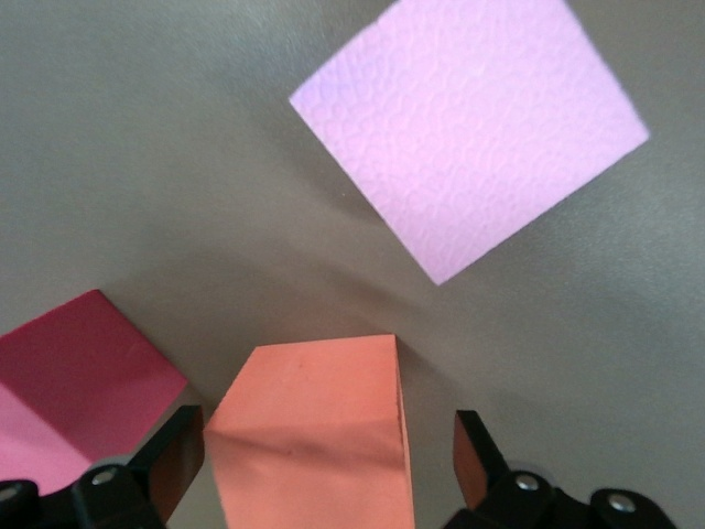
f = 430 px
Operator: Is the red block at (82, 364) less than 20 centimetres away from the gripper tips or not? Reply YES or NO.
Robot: YES.
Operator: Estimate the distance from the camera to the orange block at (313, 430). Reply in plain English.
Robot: Close to 12.9 centimetres.
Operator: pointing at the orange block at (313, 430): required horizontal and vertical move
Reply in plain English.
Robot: The offset is 0.3 centimetres to the left and 1.6 centimetres up.
